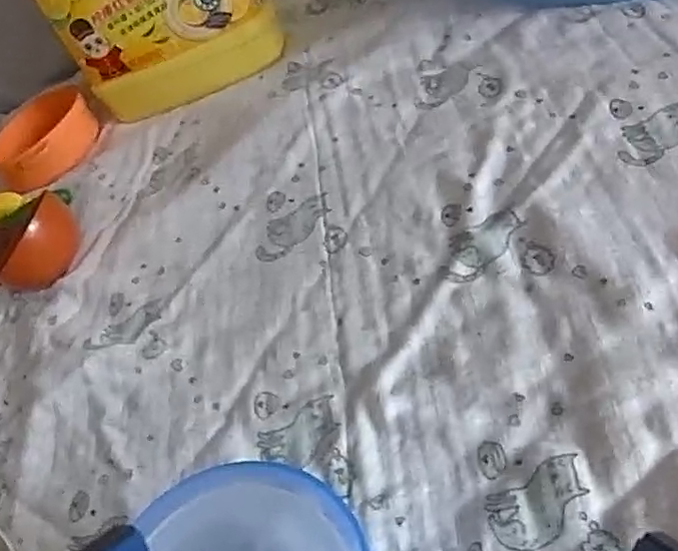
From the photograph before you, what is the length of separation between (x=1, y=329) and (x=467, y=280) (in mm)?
304

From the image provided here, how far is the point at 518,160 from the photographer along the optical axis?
0.355 m

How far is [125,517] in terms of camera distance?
302 mm

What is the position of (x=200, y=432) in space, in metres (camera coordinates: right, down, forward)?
(-0.061, 0.068, 0.319)

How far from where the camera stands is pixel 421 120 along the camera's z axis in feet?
1.327

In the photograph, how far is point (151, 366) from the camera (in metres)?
0.357

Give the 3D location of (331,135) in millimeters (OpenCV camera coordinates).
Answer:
(-4, -81, 425)

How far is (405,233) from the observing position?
35.2cm

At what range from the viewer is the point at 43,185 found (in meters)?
0.538

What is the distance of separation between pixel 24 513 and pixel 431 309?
0.217m

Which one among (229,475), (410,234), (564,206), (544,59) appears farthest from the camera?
(544,59)

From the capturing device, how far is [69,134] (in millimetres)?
530

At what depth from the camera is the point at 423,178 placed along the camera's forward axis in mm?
373

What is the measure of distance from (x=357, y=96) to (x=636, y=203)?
0.195 meters

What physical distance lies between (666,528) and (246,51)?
0.418 m

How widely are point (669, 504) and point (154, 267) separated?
29.9 centimetres

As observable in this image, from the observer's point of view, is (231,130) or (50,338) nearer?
(50,338)

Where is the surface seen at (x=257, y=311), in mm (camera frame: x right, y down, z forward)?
(-39, 17, 357)

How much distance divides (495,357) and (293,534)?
0.337 ft

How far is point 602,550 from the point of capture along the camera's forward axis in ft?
0.706

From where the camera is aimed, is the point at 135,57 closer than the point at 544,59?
No

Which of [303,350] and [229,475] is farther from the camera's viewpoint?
[303,350]

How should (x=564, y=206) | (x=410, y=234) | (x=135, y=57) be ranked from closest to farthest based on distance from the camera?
(x=564, y=206) → (x=410, y=234) → (x=135, y=57)
